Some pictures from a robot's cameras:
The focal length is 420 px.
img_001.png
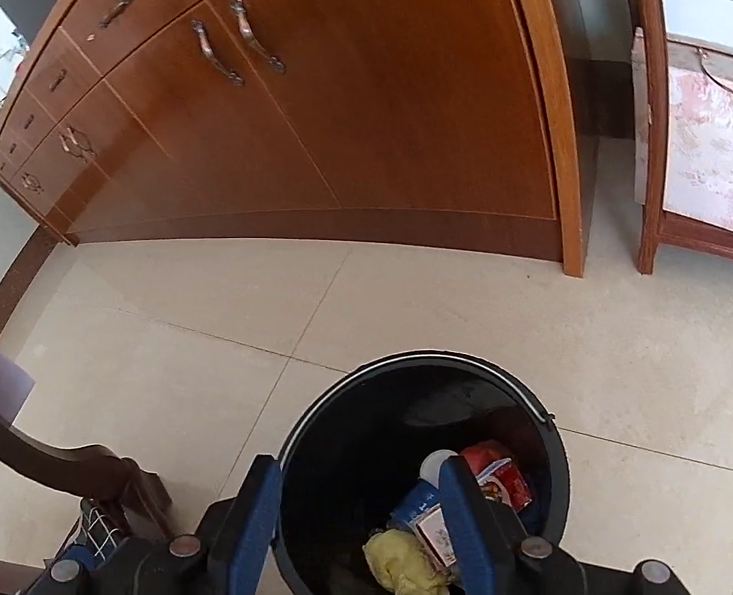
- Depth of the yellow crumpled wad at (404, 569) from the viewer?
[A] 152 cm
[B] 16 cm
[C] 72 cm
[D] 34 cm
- [D]
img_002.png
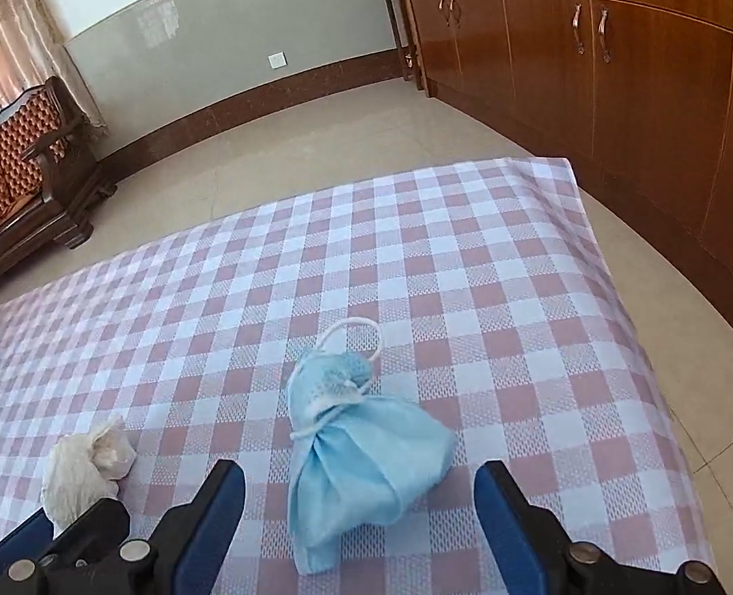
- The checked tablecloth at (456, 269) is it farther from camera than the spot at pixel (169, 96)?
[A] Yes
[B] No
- [B]
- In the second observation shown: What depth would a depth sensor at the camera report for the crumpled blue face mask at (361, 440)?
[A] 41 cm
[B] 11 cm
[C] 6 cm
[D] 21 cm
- [B]
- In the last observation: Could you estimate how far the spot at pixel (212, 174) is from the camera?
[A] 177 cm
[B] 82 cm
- [A]
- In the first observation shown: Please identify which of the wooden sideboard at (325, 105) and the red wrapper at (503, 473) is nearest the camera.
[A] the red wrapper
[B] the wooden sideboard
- [A]
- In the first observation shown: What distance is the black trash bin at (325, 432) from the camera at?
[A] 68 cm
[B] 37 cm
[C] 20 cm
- [B]
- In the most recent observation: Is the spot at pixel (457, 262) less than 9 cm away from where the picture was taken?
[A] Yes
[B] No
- [B]
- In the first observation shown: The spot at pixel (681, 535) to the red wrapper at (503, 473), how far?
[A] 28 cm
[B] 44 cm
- [A]
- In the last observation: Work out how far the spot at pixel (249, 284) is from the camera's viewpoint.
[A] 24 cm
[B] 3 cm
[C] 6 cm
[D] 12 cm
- [A]
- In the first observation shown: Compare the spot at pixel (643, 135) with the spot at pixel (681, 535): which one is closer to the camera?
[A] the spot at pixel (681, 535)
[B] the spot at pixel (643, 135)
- [A]
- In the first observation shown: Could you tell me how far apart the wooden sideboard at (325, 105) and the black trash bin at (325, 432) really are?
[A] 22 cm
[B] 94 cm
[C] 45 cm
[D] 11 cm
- [C]
